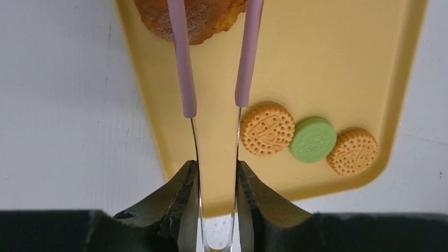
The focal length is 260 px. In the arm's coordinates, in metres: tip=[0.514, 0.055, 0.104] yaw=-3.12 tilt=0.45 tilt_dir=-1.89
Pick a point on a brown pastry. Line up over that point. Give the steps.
Brown pastry: pixel (204, 16)
Going straight down, the gripper lands at: (206, 116)
Offset right in the image: about -0.001 m
Offset up in the image: about 0.079 m
Image right, in the arm's axes = (cos(yaw), sin(yaw)) = (cos(-3.12), sin(-3.12)) = (-1.000, -0.022)
Image up, in the arm's axes = (-sin(yaw), cos(yaw)) = (0.022, -1.000)
Move = offset right * image right + offset up * image up = -0.001 * (-1.000, -0.022) + 0.079 * (0.022, -1.000) = (0.003, -0.079) m
Goal = tip + move = (0.514, 0.055) + (0.003, -0.079) = (0.517, -0.024) m
Length of the move = sqrt(0.003^2 + (-0.079)^2) = 0.079 m
Lined up already (within 0.02 m)? 0.079 >= 0.02, so no
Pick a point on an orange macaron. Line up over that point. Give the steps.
Orange macaron: pixel (267, 129)
Going straight down, the gripper lands at: (206, 116)
Offset right in the image: about 0.052 m
Offset up in the image: about -0.011 m
Image right, in the arm's axes = (cos(yaw), sin(yaw)) = (cos(-3.12), sin(-3.12)) = (-1.000, -0.022)
Image up, in the arm's axes = (-sin(yaw), cos(yaw)) = (0.022, -1.000)
Move = offset right * image right + offset up * image up = 0.052 * (-1.000, -0.022) + (-0.011) * (0.022, -1.000) = (-0.052, 0.010) m
Goal = tip + move = (0.514, 0.055) + (-0.052, 0.010) = (0.462, 0.065) m
Length of the move = sqrt((-0.052)^2 + 0.010^2) = 0.053 m
Lined up already (within 0.02 m)? 0.053 >= 0.02, so no
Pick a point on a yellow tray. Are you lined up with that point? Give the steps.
Yellow tray: pixel (321, 50)
Going straight down, the gripper lands at: (206, 116)
Offset right in the image: about 0.094 m
Offset up in the image: about 0.053 m
Image right, in the arm's axes = (cos(yaw), sin(yaw)) = (cos(-3.12), sin(-3.12)) = (-1.000, -0.022)
Image up, in the arm's axes = (-sin(yaw), cos(yaw)) = (0.022, -1.000)
Move = offset right * image right + offset up * image up = 0.094 * (-1.000, -0.022) + 0.053 * (0.022, -1.000) = (-0.093, -0.055) m
Goal = tip + move = (0.514, 0.055) + (-0.093, -0.055) = (0.421, 0.000) m
Length of the move = sqrt((-0.093)^2 + (-0.055)^2) = 0.108 m
Lined up (within 0.02 m)? 0.108 >= 0.02, so no
